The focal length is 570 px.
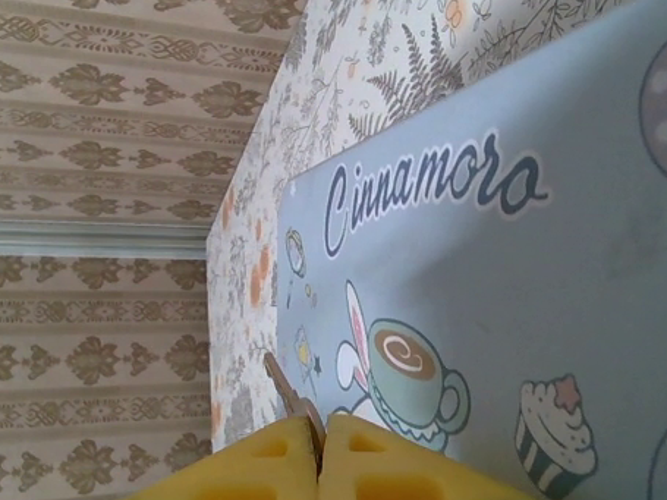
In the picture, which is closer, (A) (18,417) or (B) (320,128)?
(B) (320,128)

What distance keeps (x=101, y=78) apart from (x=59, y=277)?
40.3 cm

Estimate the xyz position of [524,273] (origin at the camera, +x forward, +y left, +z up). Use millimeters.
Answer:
(92, -30, -4)

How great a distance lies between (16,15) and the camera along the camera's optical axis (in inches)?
17.62

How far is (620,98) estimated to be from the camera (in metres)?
0.078

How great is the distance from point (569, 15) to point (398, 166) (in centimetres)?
9.3

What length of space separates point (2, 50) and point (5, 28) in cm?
3.1

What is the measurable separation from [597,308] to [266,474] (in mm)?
50

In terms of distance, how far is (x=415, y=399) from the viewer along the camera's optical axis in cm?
11.7

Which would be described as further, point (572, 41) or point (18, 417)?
point (18, 417)

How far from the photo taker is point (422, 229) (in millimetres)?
117

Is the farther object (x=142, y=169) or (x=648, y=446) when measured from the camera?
(x=142, y=169)

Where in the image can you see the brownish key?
[290,399]

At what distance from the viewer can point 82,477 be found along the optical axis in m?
0.757

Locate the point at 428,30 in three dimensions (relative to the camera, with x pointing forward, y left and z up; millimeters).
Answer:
(253, -42, 98)

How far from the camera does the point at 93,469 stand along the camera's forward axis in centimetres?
76.4

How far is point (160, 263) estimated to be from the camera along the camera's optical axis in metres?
0.891

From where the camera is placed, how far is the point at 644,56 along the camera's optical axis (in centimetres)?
7.6
